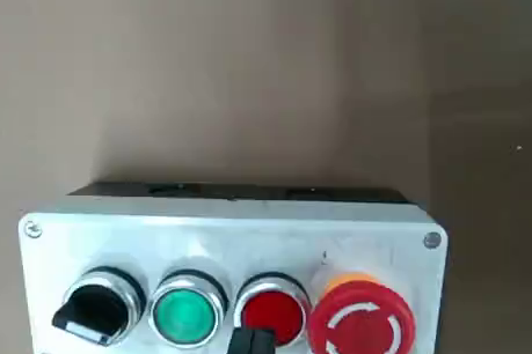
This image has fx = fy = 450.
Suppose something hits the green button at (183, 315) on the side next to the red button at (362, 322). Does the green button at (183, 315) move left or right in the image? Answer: left
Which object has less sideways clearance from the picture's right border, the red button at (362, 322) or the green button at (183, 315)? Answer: the red button
